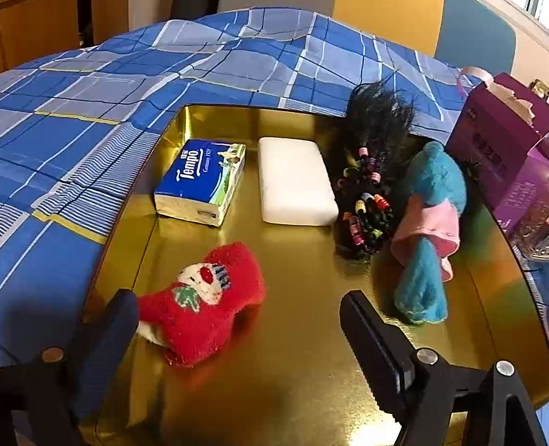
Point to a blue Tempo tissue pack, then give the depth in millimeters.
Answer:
(200, 181), 214 millimeters

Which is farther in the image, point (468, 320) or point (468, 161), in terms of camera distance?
point (468, 161)

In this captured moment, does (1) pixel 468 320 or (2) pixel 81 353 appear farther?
(1) pixel 468 320

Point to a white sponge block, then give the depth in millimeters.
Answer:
[293,181], 238 millimeters

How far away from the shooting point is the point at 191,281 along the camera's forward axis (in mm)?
146

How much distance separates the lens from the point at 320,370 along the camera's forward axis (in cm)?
16.3

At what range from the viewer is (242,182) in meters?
0.261

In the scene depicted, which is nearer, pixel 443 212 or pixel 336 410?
pixel 336 410

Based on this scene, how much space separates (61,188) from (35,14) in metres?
0.822

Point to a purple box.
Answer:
[502,147]

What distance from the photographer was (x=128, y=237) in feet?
0.545

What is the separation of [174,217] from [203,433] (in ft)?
0.515

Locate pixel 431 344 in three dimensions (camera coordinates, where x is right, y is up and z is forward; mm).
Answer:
(114, -86, 182)

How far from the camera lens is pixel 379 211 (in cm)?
20.5

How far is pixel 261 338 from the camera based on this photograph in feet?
0.561

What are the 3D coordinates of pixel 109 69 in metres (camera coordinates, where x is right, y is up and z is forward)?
(-0.286, 0.273, 0.426)

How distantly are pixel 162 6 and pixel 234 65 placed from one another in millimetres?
973

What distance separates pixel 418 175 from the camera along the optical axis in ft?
0.731

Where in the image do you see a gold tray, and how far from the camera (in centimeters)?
(291, 408), 14.4 centimeters

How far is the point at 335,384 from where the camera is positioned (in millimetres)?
157

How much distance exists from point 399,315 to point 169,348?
152mm
